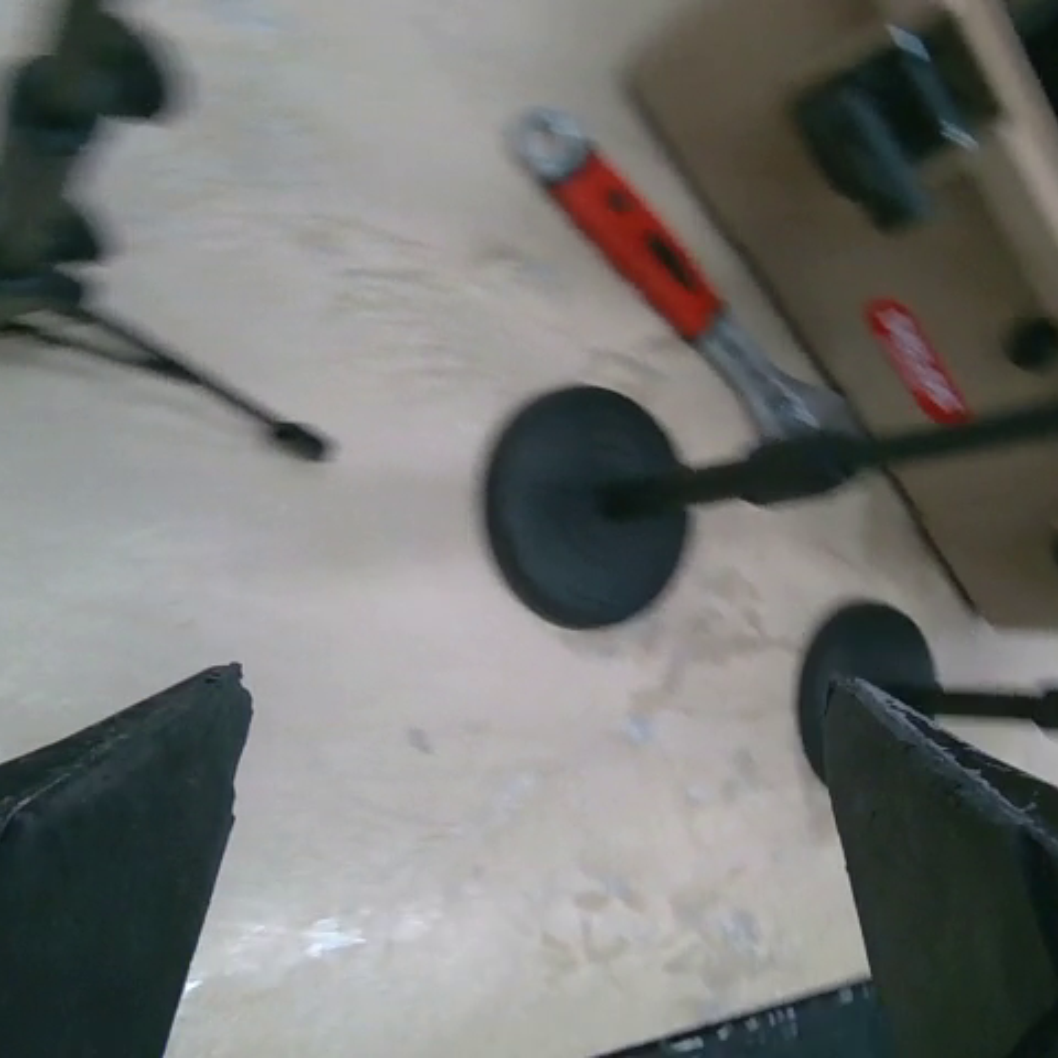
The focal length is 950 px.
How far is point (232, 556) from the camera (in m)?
0.338
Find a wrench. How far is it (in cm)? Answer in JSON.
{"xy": [790, 406], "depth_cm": 50.2}
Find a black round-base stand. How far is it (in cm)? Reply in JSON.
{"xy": [589, 563], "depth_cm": 41.5}
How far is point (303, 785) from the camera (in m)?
0.347
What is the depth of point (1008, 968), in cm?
8.6
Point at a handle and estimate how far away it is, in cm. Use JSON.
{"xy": [602, 203], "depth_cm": 43.3}
